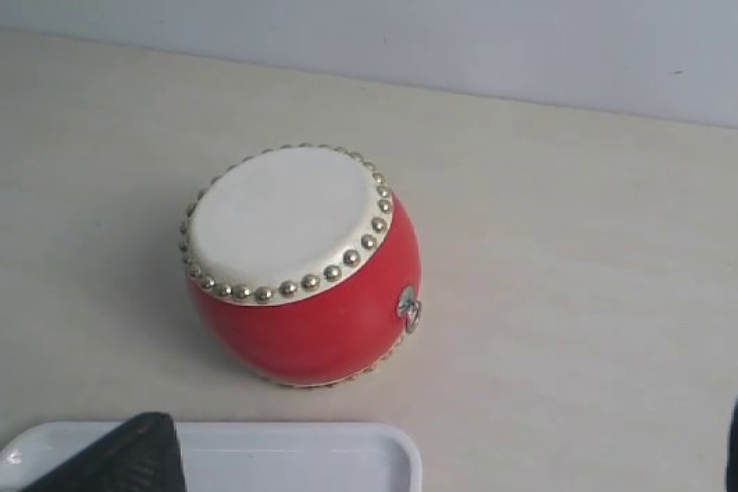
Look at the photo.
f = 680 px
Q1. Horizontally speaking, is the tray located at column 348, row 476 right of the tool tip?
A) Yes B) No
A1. B) No

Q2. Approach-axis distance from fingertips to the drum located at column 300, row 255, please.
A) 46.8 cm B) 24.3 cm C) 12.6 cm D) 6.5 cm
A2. B) 24.3 cm

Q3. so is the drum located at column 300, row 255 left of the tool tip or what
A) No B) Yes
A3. B) Yes

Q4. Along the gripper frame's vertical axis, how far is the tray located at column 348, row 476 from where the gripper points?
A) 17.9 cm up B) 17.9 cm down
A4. B) 17.9 cm down

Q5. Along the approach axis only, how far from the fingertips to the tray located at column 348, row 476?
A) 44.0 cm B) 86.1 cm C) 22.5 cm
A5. C) 22.5 cm

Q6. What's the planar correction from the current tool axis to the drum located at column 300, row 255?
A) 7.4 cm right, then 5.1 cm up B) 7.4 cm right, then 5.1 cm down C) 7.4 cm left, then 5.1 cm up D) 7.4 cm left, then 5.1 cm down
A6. D) 7.4 cm left, then 5.1 cm down

